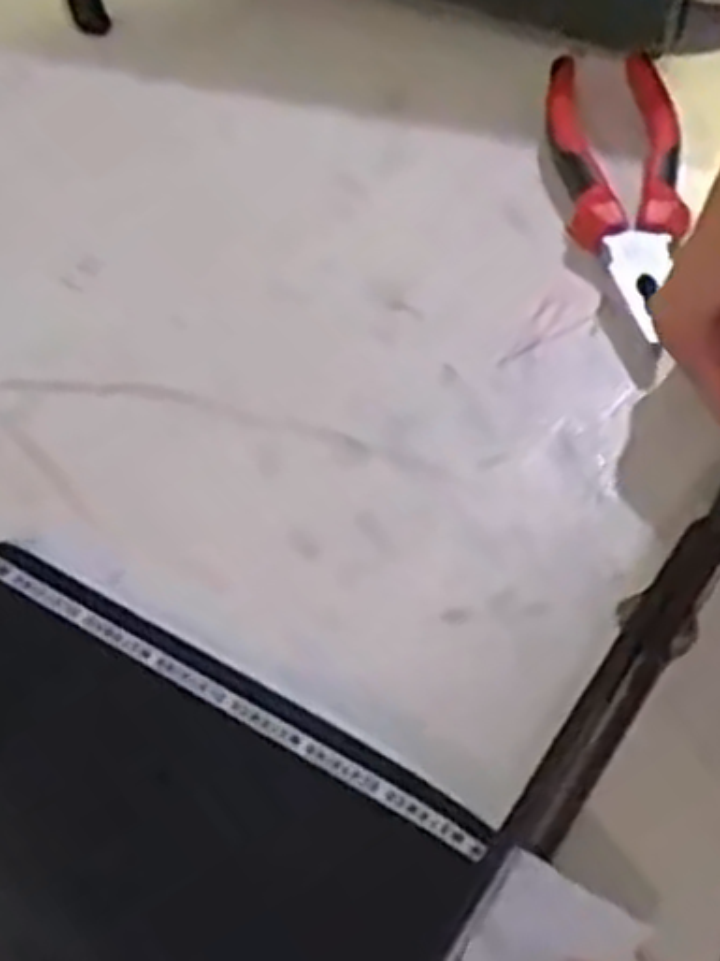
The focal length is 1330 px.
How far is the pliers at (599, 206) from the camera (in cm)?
53.5
